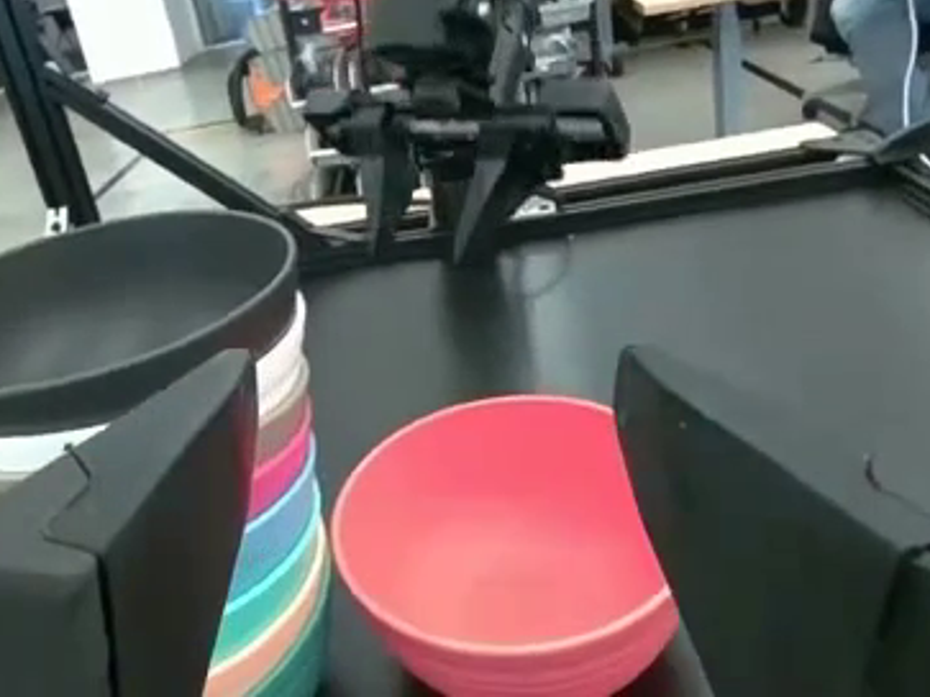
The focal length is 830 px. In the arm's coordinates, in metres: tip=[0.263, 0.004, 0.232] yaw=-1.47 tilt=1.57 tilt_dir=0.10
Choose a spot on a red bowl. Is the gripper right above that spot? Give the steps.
Red bowl: pixel (505, 541)
Where the gripper would land: below the image
Offset right in the image ≈ 0.014 m
Offset up in the image ≈ 0.215 m
Image right, in the arm's axes = (cos(yaw), sin(yaw)) = (cos(-1.47), sin(-1.47)) = (0.101, -0.995)
Image up, in the arm's axes = (-sin(yaw), cos(yaw)) = (0.995, 0.101)
Move = offset right × image right + offset up × image up = 0.014 × (0.101, -0.995) + 0.215 × (0.995, 0.101) = (0.215, 0.008) m
New position = tip + move = (0.263, 0.004) + (0.215, 0.008) = (0.478, 0.012) m
Distance to move = √(0.215² + 0.008²) = 0.215 m
Lined up (within 0.02 m)? 0.215 ≥ 0.02, so no
